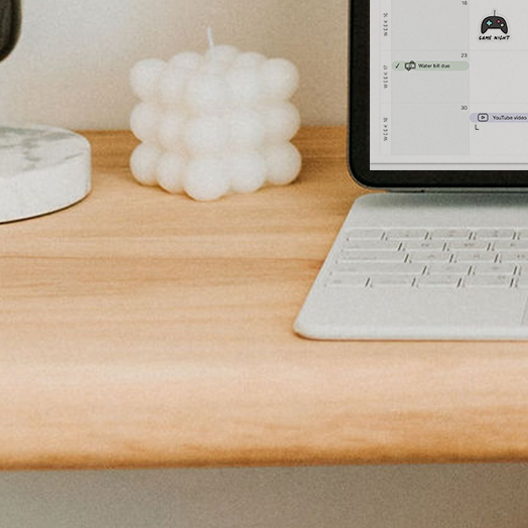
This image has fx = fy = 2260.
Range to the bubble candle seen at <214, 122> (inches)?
Approx. 40.7 in.
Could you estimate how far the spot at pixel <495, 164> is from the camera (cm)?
Approx. 101.5 cm.
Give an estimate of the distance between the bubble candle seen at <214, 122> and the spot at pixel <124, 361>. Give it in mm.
Approx. 195 mm.
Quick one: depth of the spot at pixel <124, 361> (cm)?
Approx. 85.3 cm.
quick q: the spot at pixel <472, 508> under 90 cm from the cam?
No.
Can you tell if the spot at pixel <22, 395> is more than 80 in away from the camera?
No.
